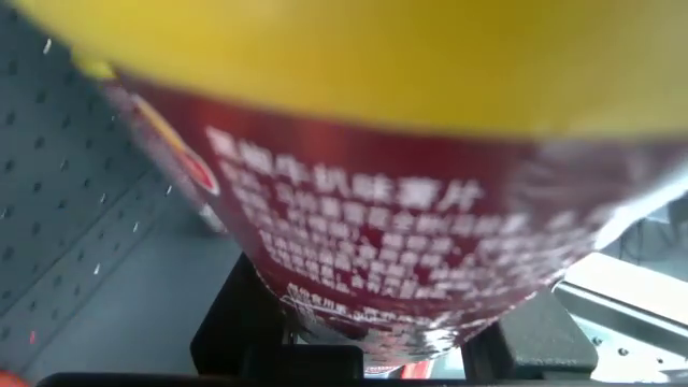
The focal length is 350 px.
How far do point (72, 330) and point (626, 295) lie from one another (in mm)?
602

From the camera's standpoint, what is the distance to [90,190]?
307 millimetres

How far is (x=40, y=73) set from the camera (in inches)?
9.78

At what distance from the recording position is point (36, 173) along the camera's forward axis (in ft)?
0.873

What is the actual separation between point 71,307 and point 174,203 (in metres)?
0.130

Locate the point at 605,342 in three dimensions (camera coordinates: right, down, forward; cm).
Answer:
(31.2, 17.1, 41.6)

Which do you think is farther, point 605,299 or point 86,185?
point 605,299

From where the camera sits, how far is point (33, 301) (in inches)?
11.62

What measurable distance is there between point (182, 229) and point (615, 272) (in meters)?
0.519

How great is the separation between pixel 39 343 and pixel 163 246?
12.6 centimetres

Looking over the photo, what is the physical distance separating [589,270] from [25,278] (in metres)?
0.594

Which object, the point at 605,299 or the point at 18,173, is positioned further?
the point at 605,299

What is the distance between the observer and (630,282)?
1.428 feet

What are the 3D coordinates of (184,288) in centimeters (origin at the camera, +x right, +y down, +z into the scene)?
(-14.8, 8.4, 32.5)

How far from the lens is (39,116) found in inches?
10.08

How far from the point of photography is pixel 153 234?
0.355m

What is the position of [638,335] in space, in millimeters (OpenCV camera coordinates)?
(348, 162, 413)

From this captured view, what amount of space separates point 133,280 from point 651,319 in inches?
22.65

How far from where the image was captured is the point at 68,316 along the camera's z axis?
0.318m

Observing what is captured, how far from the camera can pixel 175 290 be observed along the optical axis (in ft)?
1.064
